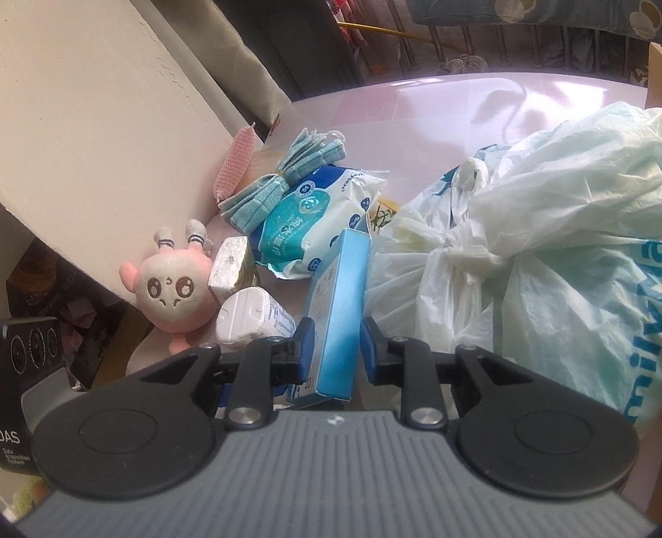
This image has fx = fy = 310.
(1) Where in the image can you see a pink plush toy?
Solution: x=169, y=286
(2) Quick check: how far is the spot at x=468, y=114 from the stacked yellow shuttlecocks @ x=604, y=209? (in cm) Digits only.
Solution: stacked yellow shuttlecocks not visible
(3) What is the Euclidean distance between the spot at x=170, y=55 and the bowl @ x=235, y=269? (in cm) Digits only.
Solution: not in the image
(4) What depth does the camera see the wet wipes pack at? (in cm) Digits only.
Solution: 24.9
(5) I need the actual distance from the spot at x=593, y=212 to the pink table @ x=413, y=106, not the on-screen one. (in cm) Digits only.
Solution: 32.2
